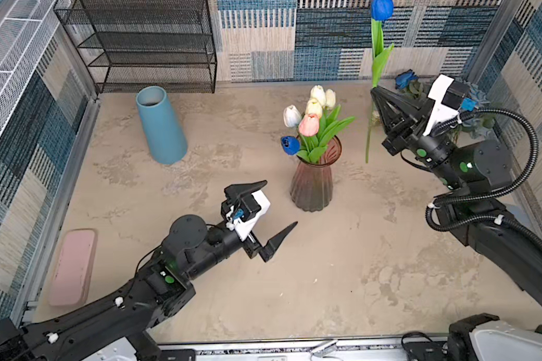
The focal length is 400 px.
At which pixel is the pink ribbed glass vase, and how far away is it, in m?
(312, 184), 0.967 m
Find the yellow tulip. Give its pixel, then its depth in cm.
(313, 106), 74.7 cm
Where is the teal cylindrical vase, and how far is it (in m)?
(165, 137), 0.974 m
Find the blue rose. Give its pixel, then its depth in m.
(404, 77), 1.195 m
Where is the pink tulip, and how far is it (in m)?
(309, 125), 0.733 m
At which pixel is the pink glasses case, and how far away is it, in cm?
(76, 250), 87.4 cm
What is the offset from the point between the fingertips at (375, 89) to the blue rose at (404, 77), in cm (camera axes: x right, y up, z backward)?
23.3, 8.0, -52.6
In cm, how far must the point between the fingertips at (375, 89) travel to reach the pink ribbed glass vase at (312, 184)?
37.1
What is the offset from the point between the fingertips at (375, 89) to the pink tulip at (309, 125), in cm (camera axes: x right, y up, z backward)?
-10.5, -6.0, -6.4
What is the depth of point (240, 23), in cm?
112.0
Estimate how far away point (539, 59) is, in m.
0.98
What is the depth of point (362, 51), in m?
1.21
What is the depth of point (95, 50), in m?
1.16
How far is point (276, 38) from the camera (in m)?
1.16
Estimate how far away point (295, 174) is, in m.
0.95
